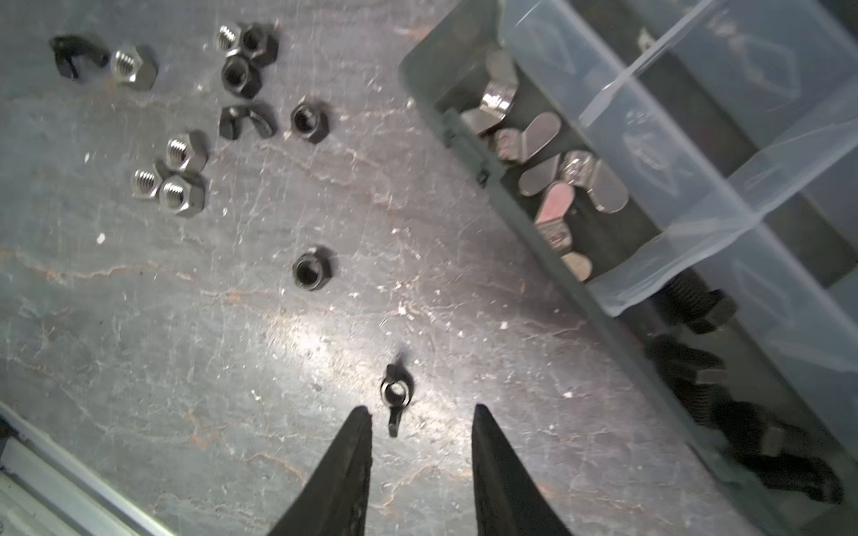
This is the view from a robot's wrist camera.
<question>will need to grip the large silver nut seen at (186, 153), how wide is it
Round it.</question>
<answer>3 centimeters</answer>
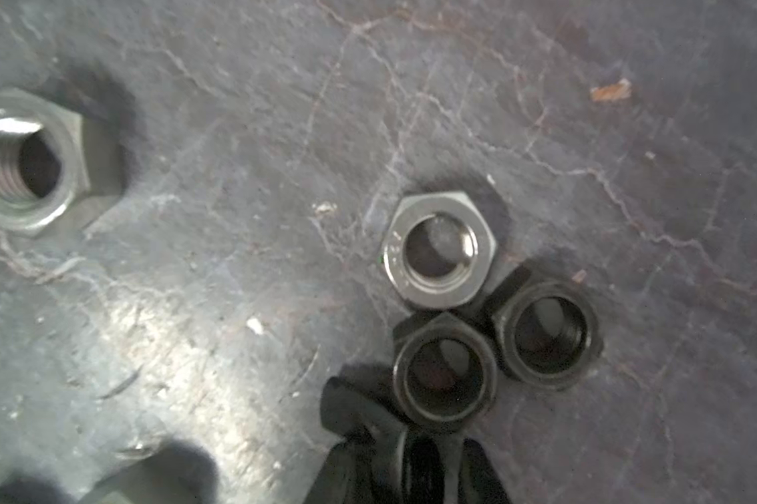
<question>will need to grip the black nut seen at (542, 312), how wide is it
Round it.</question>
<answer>2 centimeters</answer>
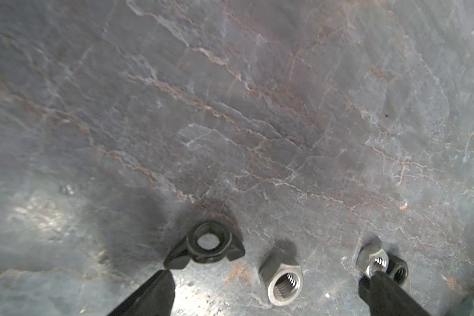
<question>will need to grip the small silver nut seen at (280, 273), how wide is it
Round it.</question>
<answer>2 centimeters</answer>
